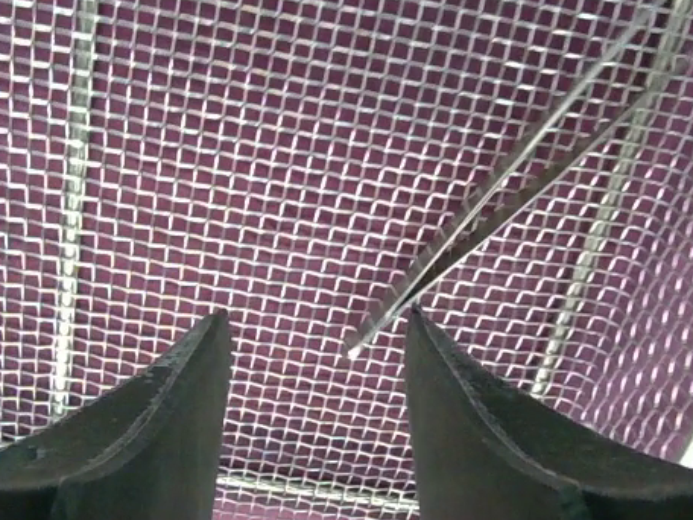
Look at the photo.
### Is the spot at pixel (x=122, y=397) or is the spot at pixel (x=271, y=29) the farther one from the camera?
spot at pixel (x=271, y=29)

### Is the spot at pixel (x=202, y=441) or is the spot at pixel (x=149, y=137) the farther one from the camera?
spot at pixel (x=149, y=137)

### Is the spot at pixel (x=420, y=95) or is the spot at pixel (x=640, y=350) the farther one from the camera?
spot at pixel (x=640, y=350)

